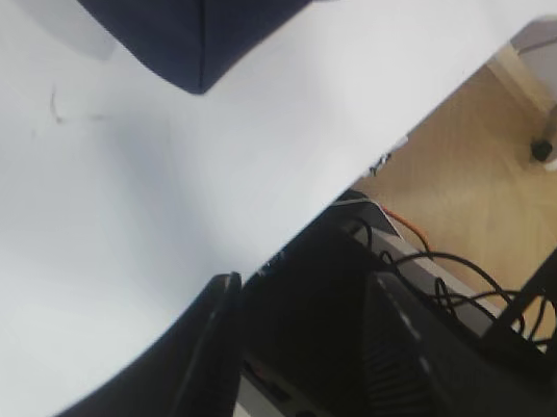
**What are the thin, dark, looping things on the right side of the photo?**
They are black cables.

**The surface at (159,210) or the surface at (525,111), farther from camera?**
surface at (525,111)

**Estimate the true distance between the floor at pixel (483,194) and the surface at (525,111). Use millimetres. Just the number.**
264

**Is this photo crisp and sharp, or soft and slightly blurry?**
Soft and slightly blurry

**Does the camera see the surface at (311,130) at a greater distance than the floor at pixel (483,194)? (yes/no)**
no

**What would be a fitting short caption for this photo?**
Gripper at the edge of a white table

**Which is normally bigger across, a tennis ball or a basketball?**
A basketball

